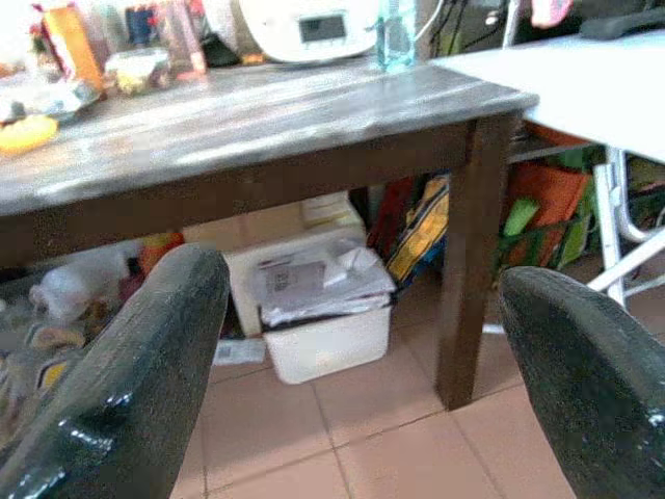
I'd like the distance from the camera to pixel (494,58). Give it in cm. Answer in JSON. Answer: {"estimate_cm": 78.9}
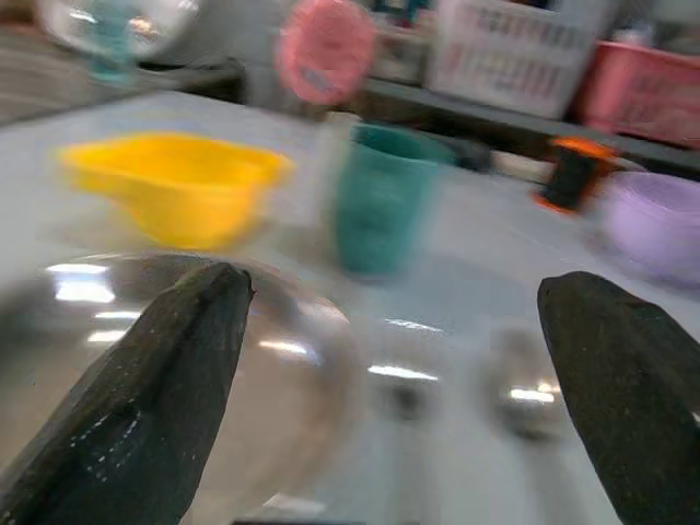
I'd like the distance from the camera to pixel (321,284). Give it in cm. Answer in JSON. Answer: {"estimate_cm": 30.6}
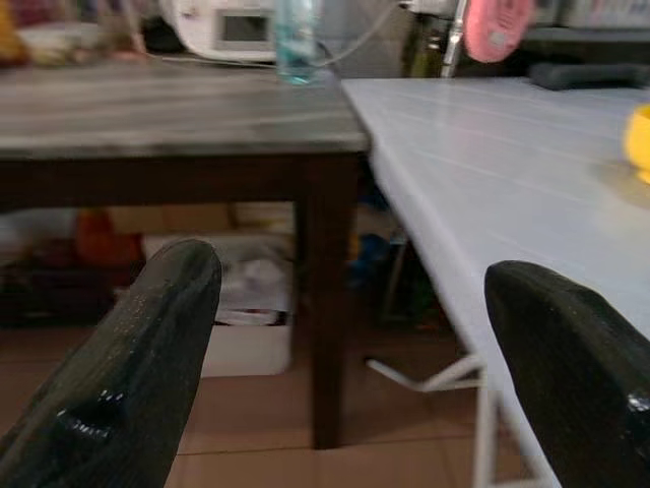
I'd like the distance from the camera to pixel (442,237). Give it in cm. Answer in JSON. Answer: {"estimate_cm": 33.2}
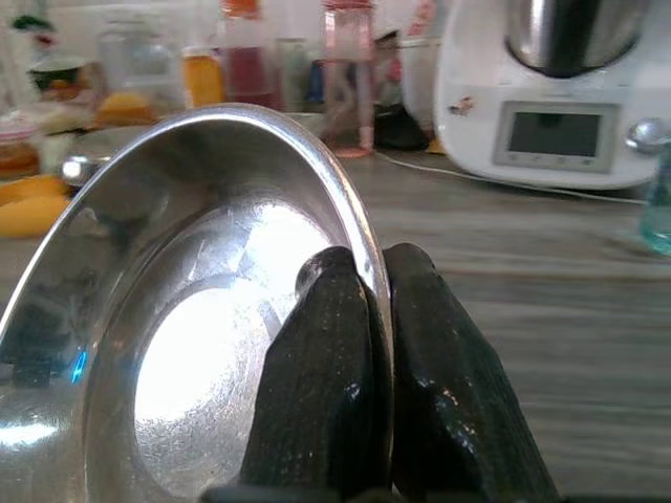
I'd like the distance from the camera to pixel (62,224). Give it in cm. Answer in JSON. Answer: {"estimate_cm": 15.9}
